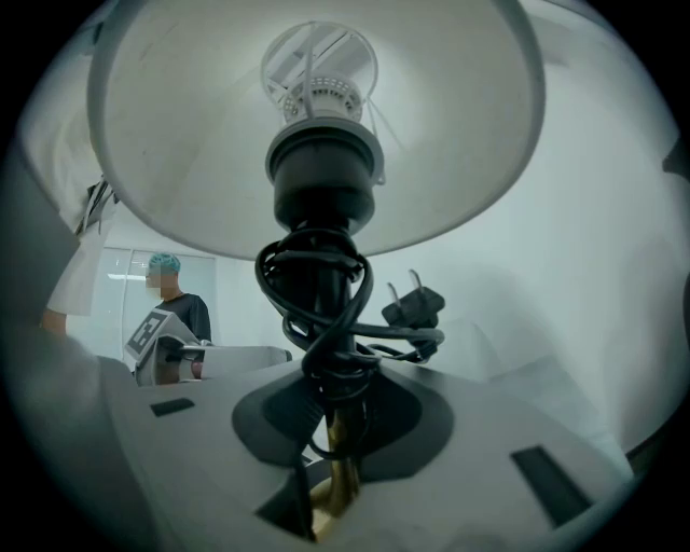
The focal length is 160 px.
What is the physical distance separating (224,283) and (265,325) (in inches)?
43.13

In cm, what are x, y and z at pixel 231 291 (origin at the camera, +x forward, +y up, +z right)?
(170.7, -20.3, -138.2)

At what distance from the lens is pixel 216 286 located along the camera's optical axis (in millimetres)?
1761

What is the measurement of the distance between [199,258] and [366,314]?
2.342 meters

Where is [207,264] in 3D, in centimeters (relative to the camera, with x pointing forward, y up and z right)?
(178.5, 13.5, -185.9)

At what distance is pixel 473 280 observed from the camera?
405 mm

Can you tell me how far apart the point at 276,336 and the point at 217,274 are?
5.018 feet

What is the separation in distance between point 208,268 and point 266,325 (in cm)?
141.2

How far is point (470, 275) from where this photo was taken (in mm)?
412

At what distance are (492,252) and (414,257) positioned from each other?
0.246 meters

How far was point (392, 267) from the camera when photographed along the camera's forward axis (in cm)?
59.1

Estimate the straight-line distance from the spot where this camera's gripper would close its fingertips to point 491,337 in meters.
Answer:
0.497

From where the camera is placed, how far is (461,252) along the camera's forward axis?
0.433 metres

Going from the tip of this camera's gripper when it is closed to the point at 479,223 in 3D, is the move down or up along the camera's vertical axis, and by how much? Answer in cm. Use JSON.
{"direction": "up", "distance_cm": 20.6}

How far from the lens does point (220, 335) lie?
4.789ft

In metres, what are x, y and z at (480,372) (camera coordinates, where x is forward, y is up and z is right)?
(0.352, -0.285, 0.389)

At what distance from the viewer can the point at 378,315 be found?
2.013 ft

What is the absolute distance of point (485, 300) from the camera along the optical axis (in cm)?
37.7

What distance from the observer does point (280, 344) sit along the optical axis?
3.309 ft

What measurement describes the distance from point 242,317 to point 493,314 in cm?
193.1
